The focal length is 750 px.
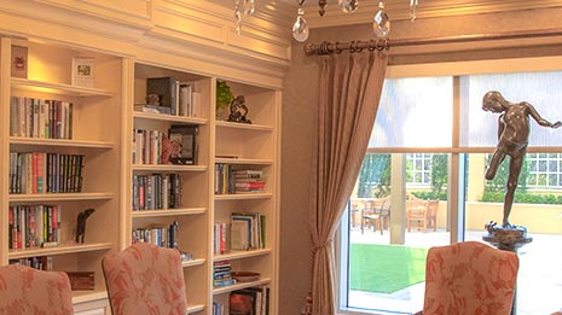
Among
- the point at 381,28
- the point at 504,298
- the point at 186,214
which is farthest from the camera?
the point at 186,214

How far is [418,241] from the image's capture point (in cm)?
571

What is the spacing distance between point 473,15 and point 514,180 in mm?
1246

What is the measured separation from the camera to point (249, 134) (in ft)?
20.1

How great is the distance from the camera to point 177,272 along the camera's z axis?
3448 millimetres

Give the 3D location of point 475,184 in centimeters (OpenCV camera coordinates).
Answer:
(142, 19, 550)

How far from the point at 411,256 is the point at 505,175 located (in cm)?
95

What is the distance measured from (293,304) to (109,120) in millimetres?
2477

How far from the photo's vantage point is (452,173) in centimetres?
554

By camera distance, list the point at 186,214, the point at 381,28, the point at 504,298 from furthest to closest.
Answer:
the point at 186,214 → the point at 504,298 → the point at 381,28

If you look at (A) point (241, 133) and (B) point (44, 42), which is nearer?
(B) point (44, 42)

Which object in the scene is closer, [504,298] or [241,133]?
[504,298]

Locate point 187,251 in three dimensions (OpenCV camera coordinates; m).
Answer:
(-0.66, 0.67, 5.28)

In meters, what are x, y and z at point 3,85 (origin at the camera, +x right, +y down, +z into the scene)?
(-1.33, -0.35, 3.55)

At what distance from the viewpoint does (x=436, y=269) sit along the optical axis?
3.97 meters

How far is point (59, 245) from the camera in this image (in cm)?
408

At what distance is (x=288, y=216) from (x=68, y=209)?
7.03 ft

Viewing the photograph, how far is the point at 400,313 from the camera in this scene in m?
5.80

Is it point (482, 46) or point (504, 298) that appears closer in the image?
point (504, 298)

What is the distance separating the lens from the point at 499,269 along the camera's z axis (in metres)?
3.78

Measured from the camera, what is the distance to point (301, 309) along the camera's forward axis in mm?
5952

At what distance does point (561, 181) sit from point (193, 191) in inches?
100

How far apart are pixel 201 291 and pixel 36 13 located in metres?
2.36
